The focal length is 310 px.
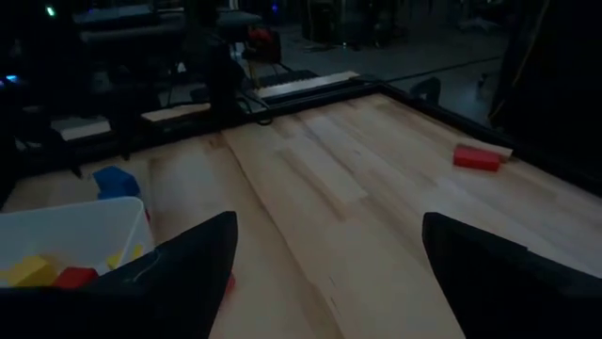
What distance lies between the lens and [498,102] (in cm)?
238.0

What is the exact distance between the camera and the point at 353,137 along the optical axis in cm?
56.1

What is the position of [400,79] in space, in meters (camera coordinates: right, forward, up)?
(1.061, 3.358, 1.003)

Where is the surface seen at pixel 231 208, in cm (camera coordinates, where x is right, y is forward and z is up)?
(-9.6, 41.1, -5.0)

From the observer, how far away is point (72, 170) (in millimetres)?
509

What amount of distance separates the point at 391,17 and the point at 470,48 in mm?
1238

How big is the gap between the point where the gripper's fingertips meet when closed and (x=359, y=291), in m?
0.22

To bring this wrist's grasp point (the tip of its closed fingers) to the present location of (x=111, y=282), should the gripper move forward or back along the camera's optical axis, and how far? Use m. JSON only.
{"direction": "back", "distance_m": 0.050}

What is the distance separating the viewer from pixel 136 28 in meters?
0.80

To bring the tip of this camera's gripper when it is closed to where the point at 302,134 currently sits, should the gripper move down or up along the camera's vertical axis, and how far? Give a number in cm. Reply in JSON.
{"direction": "up", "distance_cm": 8.8}

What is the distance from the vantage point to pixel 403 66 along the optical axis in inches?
149.30

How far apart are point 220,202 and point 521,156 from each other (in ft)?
1.51

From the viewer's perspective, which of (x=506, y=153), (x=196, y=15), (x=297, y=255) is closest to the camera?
(x=297, y=255)

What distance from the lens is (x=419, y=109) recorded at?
63.9cm

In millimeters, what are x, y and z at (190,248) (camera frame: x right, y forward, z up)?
(-28, 75, -19)

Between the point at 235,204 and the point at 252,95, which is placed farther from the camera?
the point at 252,95

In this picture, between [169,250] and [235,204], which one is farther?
[235,204]

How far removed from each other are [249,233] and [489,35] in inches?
228.19

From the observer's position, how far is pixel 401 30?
4.96 m

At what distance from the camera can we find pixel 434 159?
485 mm

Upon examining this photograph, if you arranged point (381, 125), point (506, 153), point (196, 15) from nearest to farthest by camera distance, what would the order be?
1. point (506, 153)
2. point (196, 15)
3. point (381, 125)

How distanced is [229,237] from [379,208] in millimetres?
323

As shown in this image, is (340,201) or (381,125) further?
(381,125)

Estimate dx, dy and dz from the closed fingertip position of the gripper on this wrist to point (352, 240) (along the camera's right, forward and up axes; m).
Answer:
(0.045, 0.244, -0.062)

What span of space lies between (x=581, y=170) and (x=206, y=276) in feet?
1.74

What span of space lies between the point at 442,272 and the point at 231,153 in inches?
18.55

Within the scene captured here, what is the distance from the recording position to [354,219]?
38.2 cm
